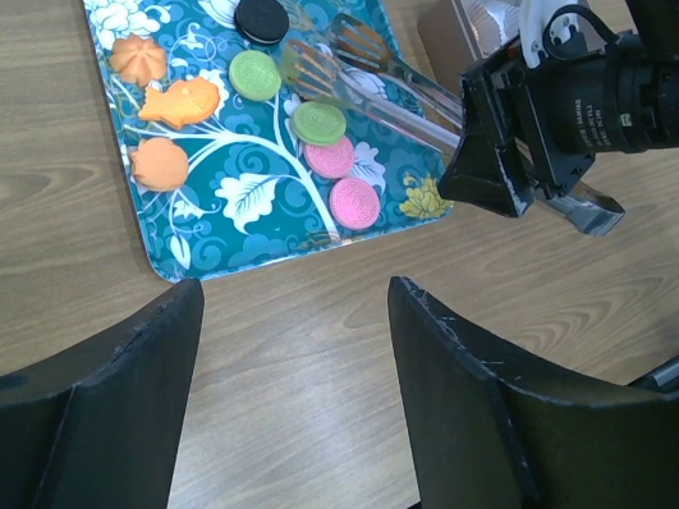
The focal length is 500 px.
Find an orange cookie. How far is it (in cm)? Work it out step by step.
Pixel: (157, 161)
Opposite edges: (131, 164), (187, 164)
Size in the image = 187 - 131 = 56 px
Real size: about 3.8 cm
Distance from the camera = focal length * real size / size in the image = 500 * 3.8 / 56 = 33.9 cm
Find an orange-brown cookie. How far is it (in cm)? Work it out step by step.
Pixel: (188, 101)
Opposite edges: (139, 113), (219, 95)
Size in the image = sqrt((219 - 139)^2 + (113 - 95)^2) = 82 px
Real size: about 6.1 cm
Distance from the camera = focal length * real size / size in the image = 500 * 6.1 / 82 = 37.2 cm
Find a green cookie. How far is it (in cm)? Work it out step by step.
Pixel: (253, 76)
Opposite edges: (229, 75), (279, 75)
Size in the image = 279 - 229 = 50 px
Real size: about 4.2 cm
Distance from the camera = focal length * real size / size in the image = 500 * 4.2 / 50 = 42.0 cm
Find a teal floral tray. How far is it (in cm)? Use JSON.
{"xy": [251, 207], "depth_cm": 38.1}
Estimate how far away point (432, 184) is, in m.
0.451
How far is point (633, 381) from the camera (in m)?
0.482
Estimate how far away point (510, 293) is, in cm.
45.4
